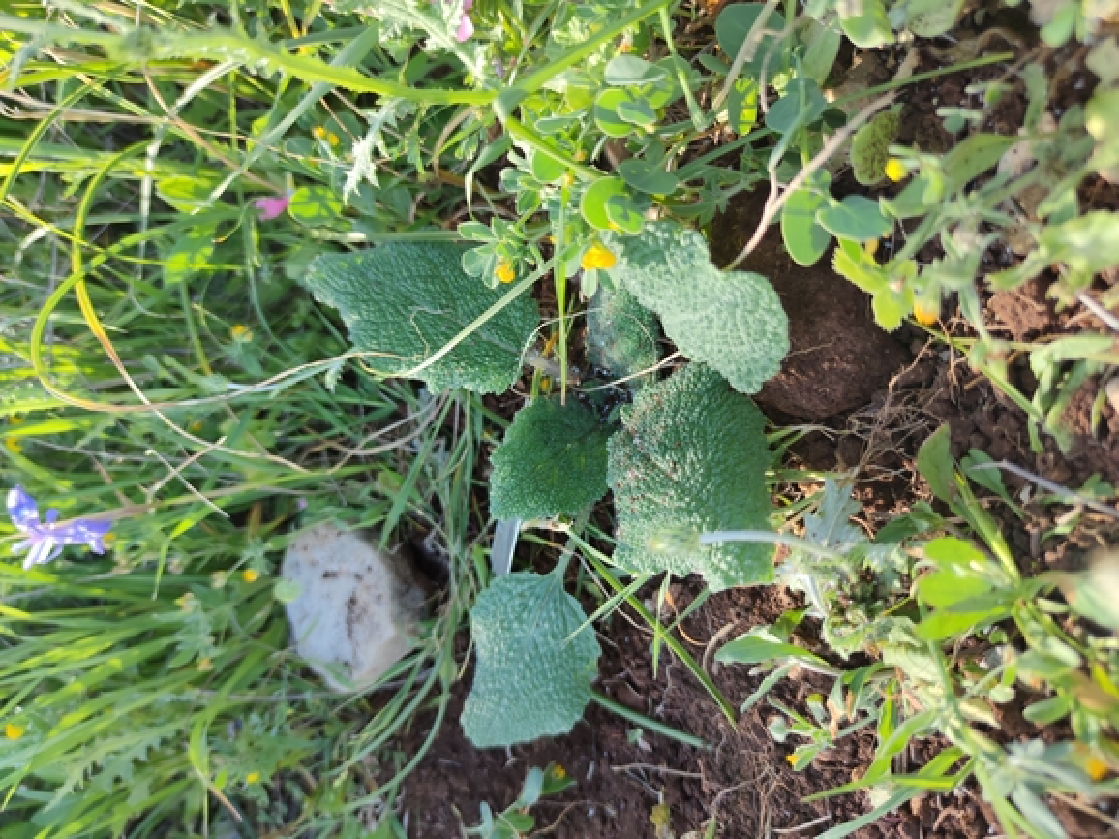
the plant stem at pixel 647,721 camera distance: 17.6 in
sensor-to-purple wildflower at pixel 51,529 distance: 18.2 in
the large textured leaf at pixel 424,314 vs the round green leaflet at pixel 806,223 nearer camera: the round green leaflet
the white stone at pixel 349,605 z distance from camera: 20.2 in
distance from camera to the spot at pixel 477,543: 19.3 in
